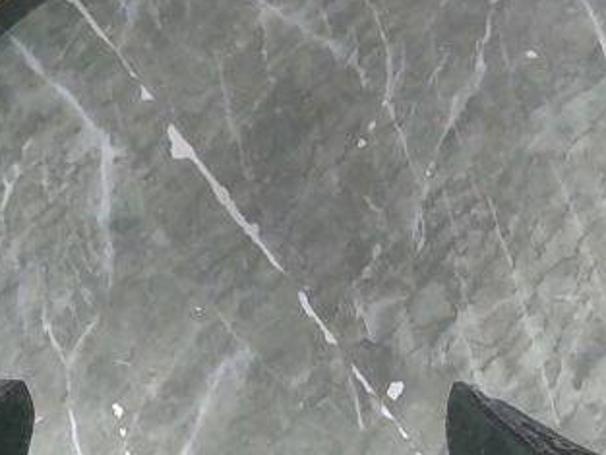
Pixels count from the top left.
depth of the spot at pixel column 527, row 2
15.6 in or so.
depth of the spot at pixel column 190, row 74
15.9 in or so.
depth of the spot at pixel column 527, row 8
15.5 in or so.
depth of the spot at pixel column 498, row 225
14.0 in or so.
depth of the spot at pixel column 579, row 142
14.4 in or so.
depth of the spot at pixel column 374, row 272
14.0 in or so.
